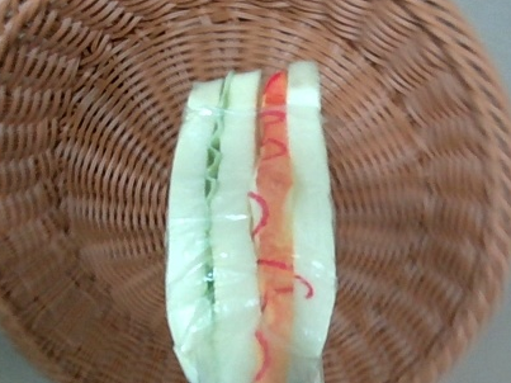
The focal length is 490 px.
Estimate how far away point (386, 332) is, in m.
0.30
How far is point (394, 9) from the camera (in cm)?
21.8
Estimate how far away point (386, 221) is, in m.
0.29
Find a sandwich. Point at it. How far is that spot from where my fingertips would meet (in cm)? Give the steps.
Where the fingertips would meet: pixel (252, 373), depth: about 16.3 cm
Sandwich: pixel (250, 272), depth: about 13.1 cm
Ahead = object depth - fingertip depth = 13.1 - 16.3 = -3.2 cm
Right of the fingertips: about 0.2 cm
Down from the fingertips: about -3.7 cm
Total distance = sqrt(ahead^2 + right^2 + down^2) = sqrt((-3.2)^2 + 0.2^2 + (-3.7)^2) = 4.9 cm
